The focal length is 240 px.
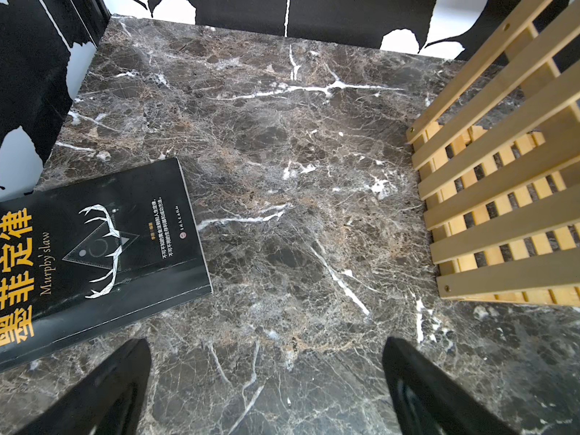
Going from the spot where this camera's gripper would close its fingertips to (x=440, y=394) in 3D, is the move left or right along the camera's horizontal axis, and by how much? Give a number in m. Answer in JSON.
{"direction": "right", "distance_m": 0.051}

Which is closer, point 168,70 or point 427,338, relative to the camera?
point 427,338

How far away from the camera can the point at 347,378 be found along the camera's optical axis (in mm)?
238

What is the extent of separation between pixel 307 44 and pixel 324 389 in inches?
17.25

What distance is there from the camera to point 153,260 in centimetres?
22.5

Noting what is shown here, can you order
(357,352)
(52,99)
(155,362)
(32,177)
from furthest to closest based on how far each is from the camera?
1. (52,99)
2. (32,177)
3. (357,352)
4. (155,362)

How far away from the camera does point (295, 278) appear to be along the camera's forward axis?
10.24 inches

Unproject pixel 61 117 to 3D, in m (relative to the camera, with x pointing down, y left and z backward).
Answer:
(-0.130, 0.319, -0.303)

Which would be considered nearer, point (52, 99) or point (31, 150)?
point (31, 150)

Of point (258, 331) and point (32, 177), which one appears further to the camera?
point (32, 177)

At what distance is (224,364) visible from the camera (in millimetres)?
222

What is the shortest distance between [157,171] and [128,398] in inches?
8.83

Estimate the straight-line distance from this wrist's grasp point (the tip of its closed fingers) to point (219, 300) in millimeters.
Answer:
158

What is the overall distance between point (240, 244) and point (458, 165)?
0.241m

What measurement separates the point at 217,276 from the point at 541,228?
26.6 cm

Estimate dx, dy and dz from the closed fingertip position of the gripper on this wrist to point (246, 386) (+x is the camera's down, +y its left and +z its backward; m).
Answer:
(0.094, 0.030, -0.124)

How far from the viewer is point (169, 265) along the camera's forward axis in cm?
22.6

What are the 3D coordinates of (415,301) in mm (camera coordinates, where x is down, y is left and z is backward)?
(82, -131, -276)

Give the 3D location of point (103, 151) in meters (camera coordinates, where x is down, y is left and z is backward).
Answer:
(-0.074, 0.224, -0.267)

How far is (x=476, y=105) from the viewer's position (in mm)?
256

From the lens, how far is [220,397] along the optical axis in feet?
0.699

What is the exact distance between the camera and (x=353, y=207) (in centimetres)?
30.2

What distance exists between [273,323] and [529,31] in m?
0.319

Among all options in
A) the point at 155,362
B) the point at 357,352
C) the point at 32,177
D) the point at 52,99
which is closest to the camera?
the point at 155,362

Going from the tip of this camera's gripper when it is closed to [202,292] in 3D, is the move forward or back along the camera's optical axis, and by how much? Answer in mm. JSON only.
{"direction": "forward", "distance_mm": 128}

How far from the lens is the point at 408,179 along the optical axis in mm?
331

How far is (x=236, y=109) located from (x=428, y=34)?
1.100 ft
